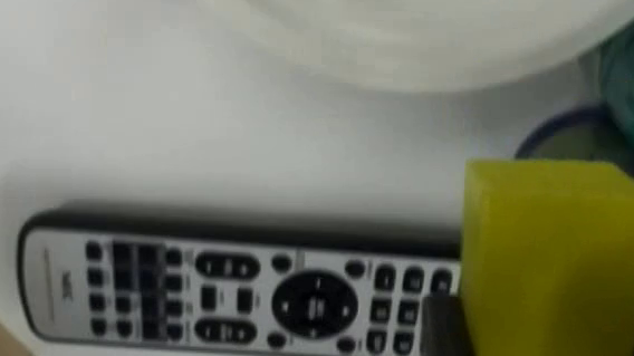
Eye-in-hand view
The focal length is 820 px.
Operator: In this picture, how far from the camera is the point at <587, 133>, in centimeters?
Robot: I'd estimate 24.6 cm.
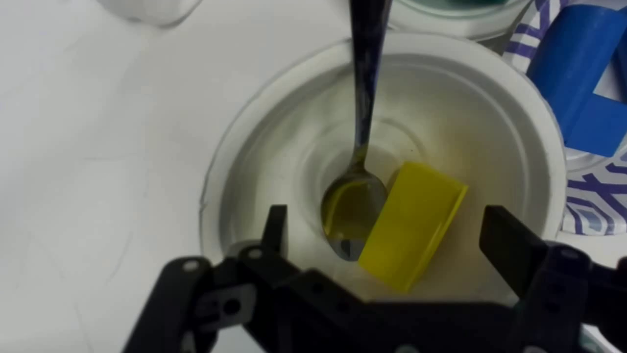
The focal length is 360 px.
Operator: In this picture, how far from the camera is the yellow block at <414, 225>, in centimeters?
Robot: I'd estimate 17.1 cm.
